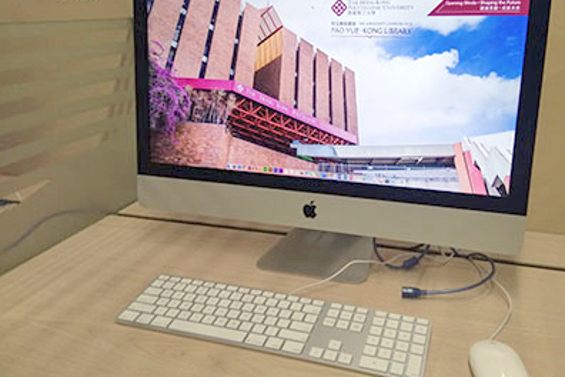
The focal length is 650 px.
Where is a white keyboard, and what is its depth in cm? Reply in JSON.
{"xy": [286, 326], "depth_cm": 86.9}
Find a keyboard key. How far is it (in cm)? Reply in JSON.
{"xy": [207, 330], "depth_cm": 86.1}
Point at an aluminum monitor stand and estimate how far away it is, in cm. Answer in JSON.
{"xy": [320, 254], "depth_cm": 107.3}
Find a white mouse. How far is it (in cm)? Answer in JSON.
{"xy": [500, 374], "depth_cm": 77.0}
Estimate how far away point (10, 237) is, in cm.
103.0
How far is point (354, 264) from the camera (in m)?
1.042
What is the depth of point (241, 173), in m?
1.030
